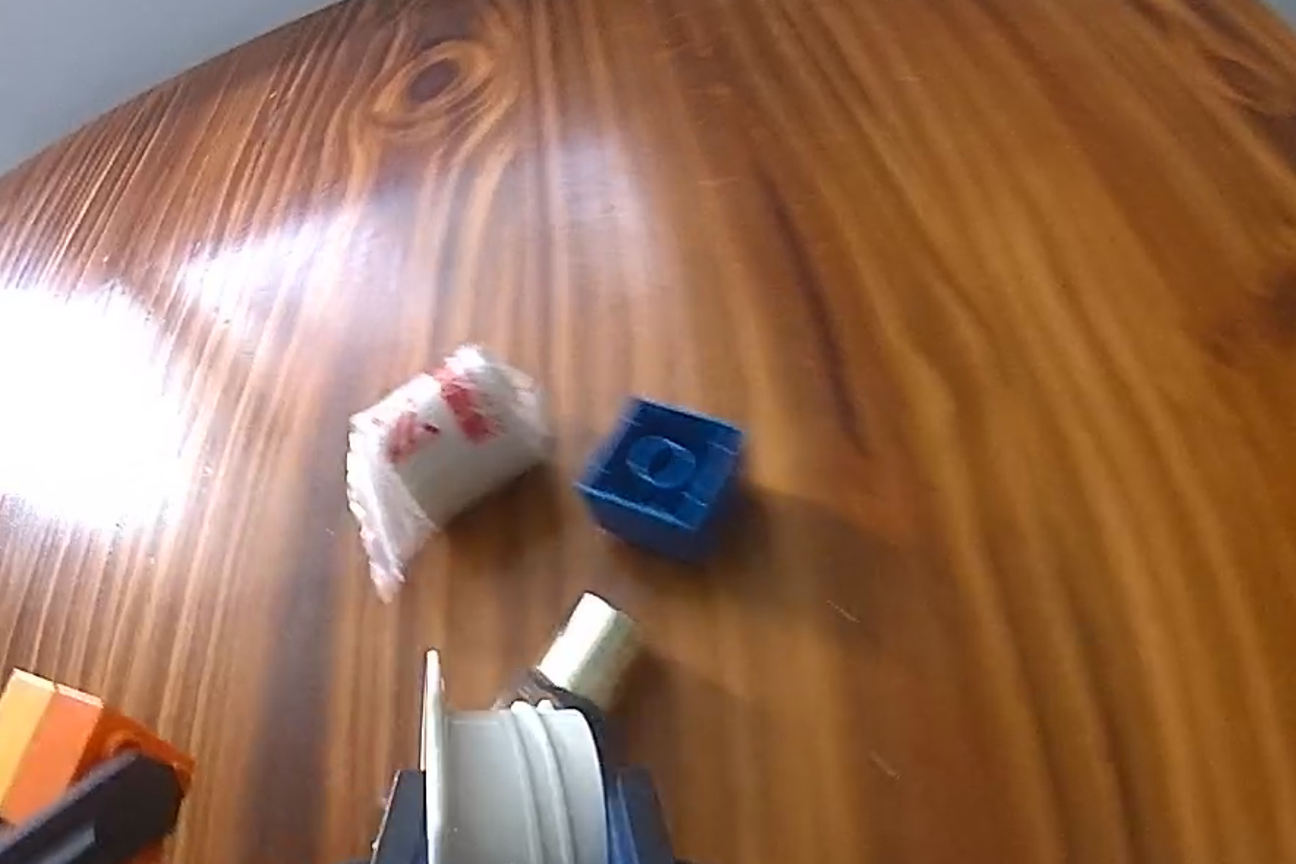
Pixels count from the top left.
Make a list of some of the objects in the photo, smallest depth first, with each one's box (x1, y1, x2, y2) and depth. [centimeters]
small metallic cylinder: [498, 593, 640, 713], 20.7 cm
blue toy brick: [578, 398, 744, 561], 22.0 cm
white wrapped candy: [346, 346, 551, 597], 23.7 cm

